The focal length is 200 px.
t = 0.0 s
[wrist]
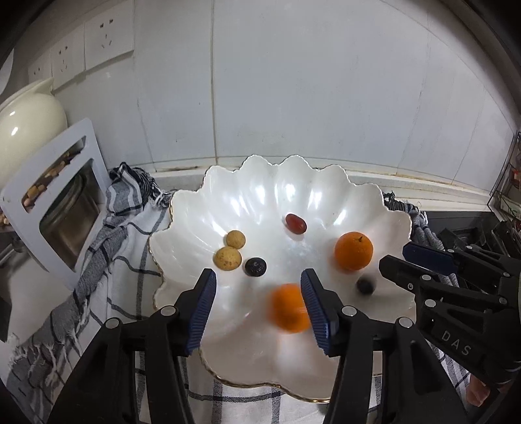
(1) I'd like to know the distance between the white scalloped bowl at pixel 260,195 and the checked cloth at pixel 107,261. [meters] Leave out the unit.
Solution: 0.220
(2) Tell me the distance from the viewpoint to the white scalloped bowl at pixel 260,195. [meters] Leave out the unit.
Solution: 0.267
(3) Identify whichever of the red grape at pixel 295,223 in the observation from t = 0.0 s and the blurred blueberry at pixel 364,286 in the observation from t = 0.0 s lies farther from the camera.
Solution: red grape
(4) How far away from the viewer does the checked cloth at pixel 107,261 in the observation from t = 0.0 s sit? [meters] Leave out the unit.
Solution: 0.194
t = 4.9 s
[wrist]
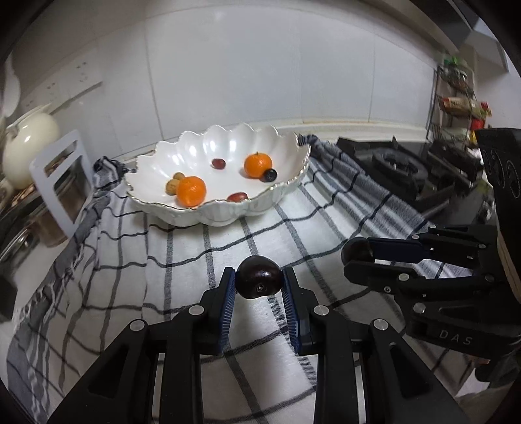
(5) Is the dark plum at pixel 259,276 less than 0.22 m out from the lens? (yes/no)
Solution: yes
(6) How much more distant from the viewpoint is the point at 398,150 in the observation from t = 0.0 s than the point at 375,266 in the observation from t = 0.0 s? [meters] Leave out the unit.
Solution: 0.077
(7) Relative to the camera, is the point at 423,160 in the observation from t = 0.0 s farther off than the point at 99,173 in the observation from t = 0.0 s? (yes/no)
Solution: yes
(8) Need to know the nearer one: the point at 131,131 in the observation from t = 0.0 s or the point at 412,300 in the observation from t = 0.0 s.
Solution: point at 412,300 in the observation from t = 0.0 s
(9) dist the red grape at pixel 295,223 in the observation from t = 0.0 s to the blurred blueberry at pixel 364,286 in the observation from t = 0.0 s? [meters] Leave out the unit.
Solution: 0.115
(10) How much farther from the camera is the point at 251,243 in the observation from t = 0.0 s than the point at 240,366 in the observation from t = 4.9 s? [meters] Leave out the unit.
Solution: 0.103
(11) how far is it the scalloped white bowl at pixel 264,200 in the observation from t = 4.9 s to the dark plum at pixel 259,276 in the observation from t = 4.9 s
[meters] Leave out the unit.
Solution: 0.114
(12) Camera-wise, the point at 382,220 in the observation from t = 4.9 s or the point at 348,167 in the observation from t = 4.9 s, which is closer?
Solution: point at 382,220 in the observation from t = 4.9 s
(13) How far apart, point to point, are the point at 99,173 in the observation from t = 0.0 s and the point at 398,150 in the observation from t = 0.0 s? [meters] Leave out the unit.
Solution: 0.504
